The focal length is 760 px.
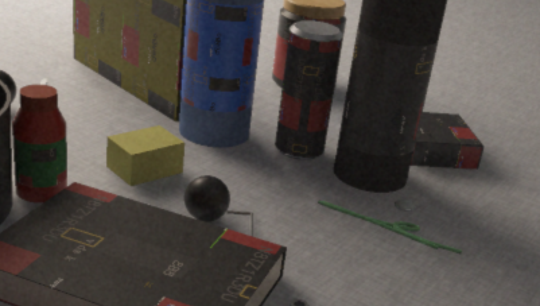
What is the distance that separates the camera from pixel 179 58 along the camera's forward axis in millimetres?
803

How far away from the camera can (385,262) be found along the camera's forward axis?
63.1 centimetres

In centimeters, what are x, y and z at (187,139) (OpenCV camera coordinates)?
(-8.6, -1.4, 79.8)

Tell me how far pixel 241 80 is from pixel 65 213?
250mm

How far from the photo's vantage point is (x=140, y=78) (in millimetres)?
868

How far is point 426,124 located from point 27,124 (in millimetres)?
426

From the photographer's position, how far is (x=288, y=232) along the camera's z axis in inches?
25.82

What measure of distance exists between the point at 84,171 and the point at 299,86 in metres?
0.222

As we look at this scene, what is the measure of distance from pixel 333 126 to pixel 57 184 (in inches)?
13.54

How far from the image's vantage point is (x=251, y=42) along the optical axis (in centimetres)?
75.5

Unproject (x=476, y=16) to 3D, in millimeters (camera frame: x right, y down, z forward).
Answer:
(383, -253, 1416)

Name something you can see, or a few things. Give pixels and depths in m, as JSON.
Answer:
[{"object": "block", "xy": [144, 155], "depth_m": 0.693}, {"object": "box", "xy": [131, 15], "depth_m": 0.853}]

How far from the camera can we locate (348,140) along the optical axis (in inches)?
28.97

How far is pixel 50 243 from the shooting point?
1.811ft

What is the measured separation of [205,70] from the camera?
75.7cm
